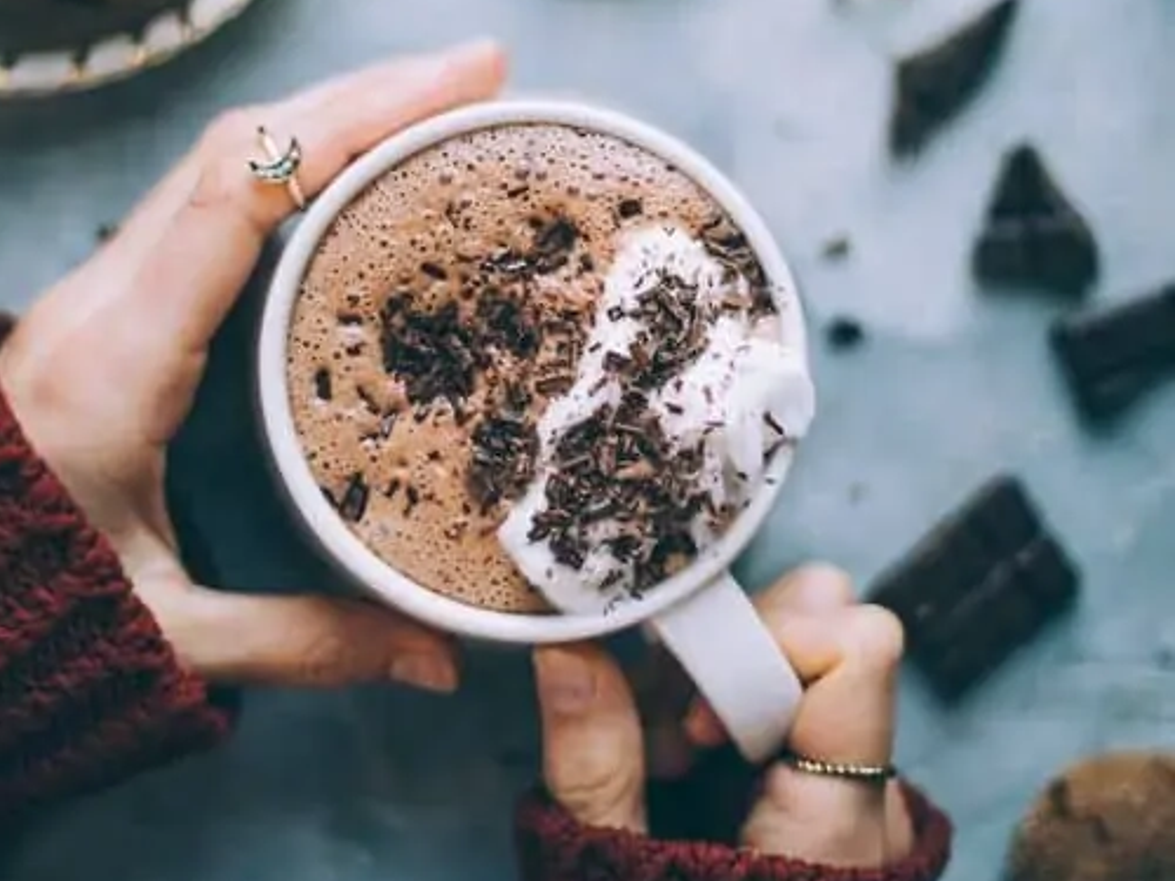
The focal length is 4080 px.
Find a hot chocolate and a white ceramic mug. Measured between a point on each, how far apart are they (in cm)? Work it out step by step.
Hot chocolate: at (539, 367), depth ≈ 67.0 cm
White ceramic mug: at (673, 604), depth ≈ 66.6 cm
Gap across the image ≈ 4.4 cm
Depth gap = 67.0 - 66.6 = 0.4 cm
Straight-line distance = sqrt(gap across the image^2 + depth gap^2) = sqrt(4.4^2 + 0.4^2) = 4.4 cm
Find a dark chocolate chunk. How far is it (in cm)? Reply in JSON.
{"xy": [978, 586], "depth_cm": 75.8}
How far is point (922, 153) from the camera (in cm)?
76.7
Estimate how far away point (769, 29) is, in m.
0.768
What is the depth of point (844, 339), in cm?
76.3
